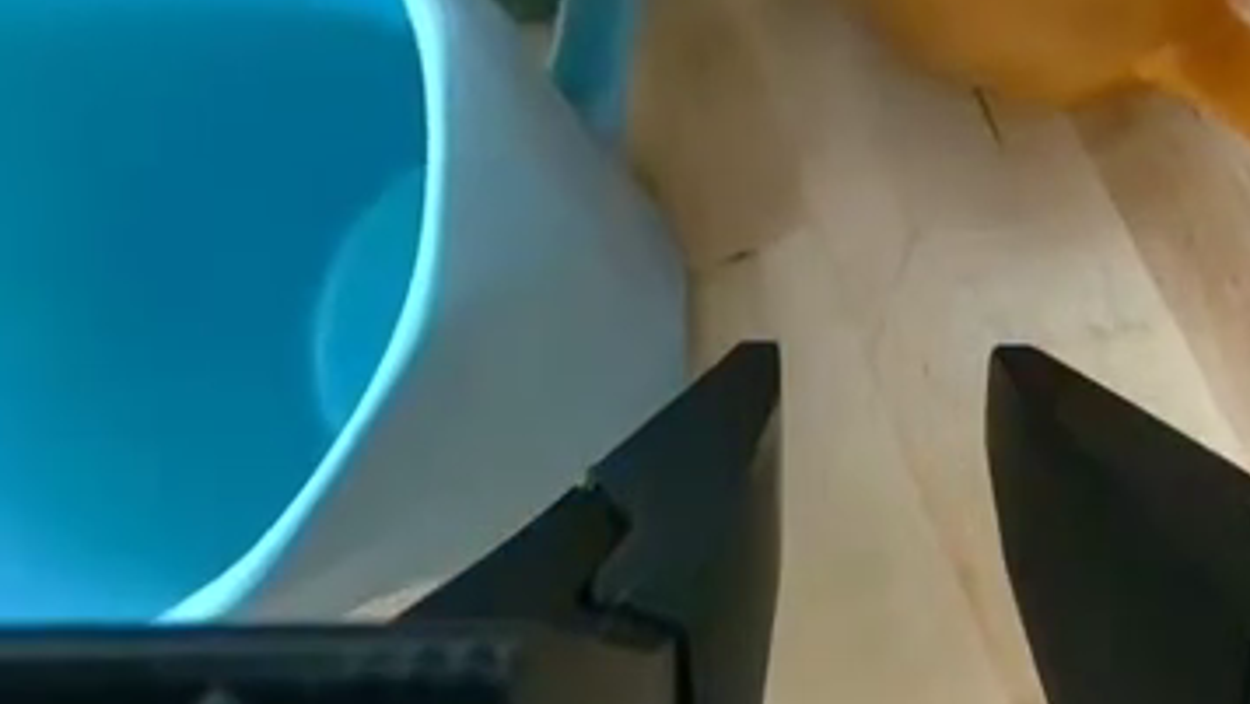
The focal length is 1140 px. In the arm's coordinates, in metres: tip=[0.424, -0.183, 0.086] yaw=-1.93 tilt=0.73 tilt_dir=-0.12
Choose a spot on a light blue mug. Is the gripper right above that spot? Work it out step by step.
Light blue mug: at (110, 218)
Spot straight below the gripper: (950, 473)
Gap right in the image ≈ -0.111 m
Gap up in the image ≈ 0.031 m
Image right, in the arm's axes = (cos(yaw), sin(yaw)) = (cos(-1.93), sin(-1.93)) = (-0.352, -0.936)
Image up, in the arm's axes = (-sin(yaw), cos(yaw)) = (0.936, -0.352)
Move = gap right × image right + gap up × image up = -0.111 × (-0.352, -0.936) + 0.031 × (0.936, -0.352) = (0.068, 0.093) m
Target = tip + move = (0.424, -0.183) + (0.068, 0.093) = (0.492, -0.090) m
Distance to move = √(0.068² + 0.093²) = 0.115 m
Lined up (within 0.02 m)? 0.115 ≥ 0.02, so no
